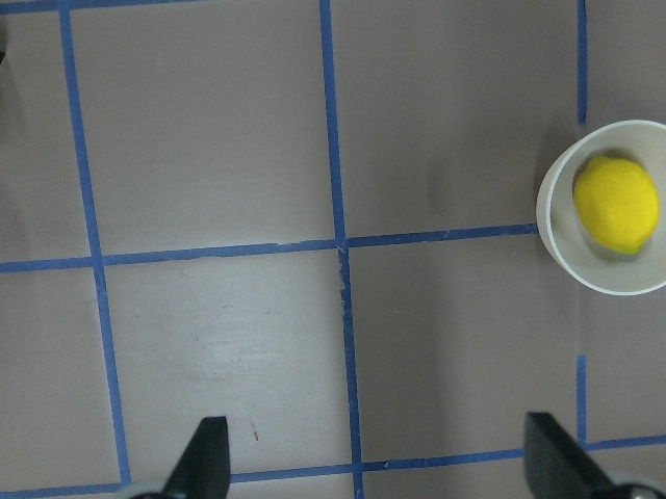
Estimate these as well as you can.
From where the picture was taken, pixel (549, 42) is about 458 mm away.
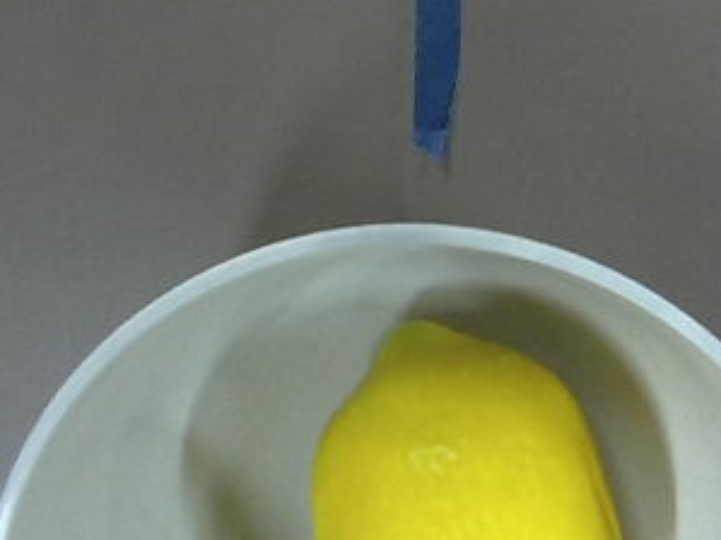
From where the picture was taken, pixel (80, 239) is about 298 mm away.
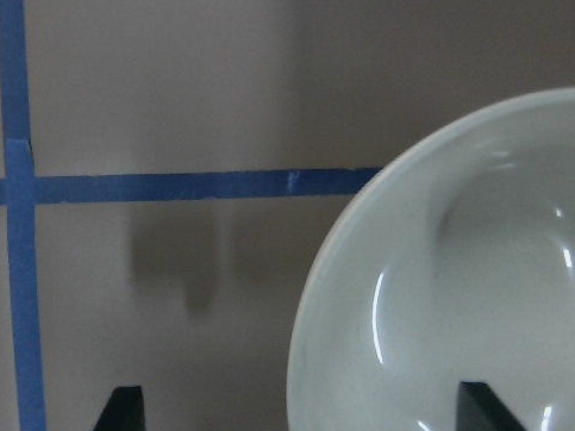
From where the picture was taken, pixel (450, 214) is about 197 mm away.
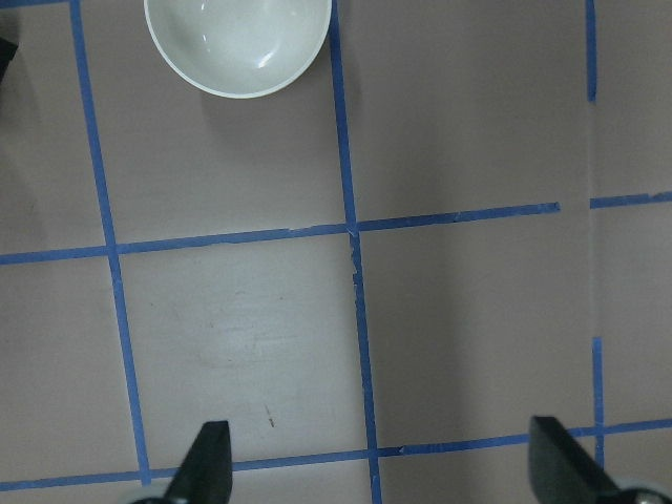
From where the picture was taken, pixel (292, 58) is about 455 mm away.
